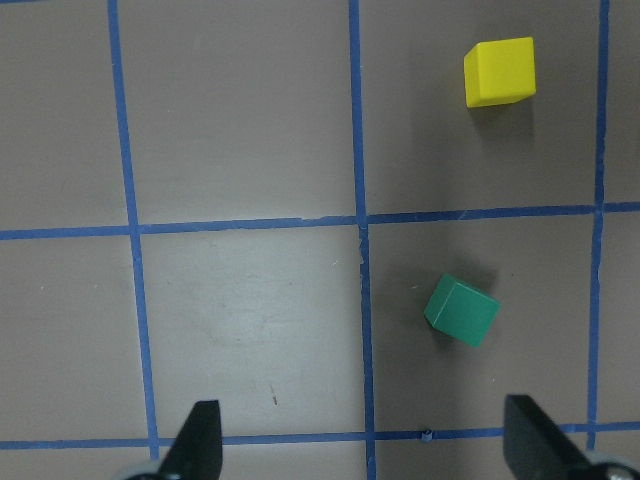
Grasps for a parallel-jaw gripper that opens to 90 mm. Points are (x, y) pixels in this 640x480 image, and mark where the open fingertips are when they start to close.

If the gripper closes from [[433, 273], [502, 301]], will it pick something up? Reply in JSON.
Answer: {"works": true}

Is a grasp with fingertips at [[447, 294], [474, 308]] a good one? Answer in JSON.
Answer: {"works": false, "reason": "too_narrow"}

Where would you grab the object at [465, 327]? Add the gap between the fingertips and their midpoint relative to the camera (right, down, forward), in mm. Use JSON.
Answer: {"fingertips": [[444, 344], [474, 266]], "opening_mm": 85, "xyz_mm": [132, 68, 471]}

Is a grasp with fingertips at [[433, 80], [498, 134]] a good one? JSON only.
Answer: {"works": false, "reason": "slips"}

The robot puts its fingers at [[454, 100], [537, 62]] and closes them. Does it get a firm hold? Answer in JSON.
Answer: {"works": true}

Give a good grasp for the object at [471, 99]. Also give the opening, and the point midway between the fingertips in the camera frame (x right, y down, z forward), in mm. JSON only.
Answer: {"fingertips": [[497, 34], [499, 115]], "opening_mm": 75, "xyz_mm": [161, -155, 443]}

